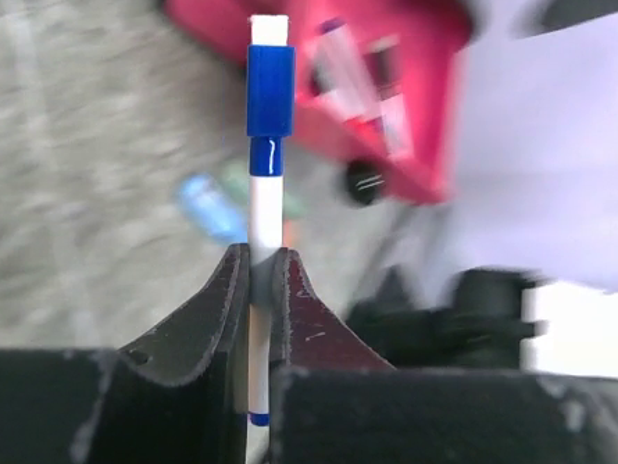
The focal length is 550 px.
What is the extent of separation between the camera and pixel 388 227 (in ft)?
1.998

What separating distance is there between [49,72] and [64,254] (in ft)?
0.350

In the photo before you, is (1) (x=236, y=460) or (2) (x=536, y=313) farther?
(2) (x=536, y=313)

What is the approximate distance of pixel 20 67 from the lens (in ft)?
0.949

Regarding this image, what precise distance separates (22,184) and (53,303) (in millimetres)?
65

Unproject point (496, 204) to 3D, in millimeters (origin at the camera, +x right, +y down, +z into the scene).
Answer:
(245, -36, 717)

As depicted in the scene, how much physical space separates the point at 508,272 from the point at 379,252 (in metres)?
0.157

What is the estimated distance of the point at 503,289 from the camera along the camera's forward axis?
1.441 ft

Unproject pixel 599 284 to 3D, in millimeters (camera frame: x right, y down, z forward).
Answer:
(375, 67, 717)

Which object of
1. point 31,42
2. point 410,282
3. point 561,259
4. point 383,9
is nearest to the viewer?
point 31,42

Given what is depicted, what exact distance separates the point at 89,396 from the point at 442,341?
17.10 inches

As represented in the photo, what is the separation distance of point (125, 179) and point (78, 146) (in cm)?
3.6

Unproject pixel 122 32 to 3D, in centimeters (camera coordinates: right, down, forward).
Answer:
(-12.6, -13.5, 35.5)

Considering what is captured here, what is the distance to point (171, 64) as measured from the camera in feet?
1.265

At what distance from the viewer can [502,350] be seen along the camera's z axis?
417 mm

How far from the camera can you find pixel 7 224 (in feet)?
0.881

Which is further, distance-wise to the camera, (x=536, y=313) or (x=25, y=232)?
(x=536, y=313)

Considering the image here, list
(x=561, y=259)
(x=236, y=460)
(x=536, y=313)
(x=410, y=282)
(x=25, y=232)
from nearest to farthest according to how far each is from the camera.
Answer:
(x=236, y=460), (x=25, y=232), (x=536, y=313), (x=410, y=282), (x=561, y=259)

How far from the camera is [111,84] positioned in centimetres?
33.9

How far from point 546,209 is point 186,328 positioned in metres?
0.684

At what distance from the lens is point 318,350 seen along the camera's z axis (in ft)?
0.265

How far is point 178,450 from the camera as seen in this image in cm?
5.3

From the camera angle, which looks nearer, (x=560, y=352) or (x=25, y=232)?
(x=25, y=232)
